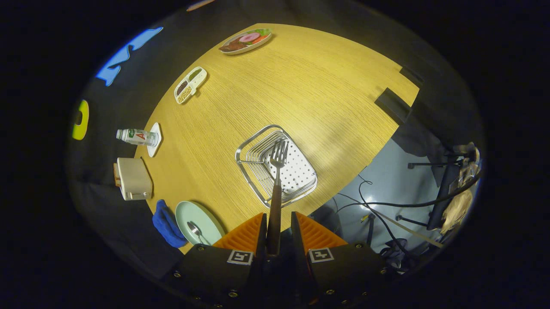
* **pixel of the pale green plate:** x=210, y=225
* **grey floor (x, y):** x=382, y=180
* **wooden table (x, y):** x=309, y=86
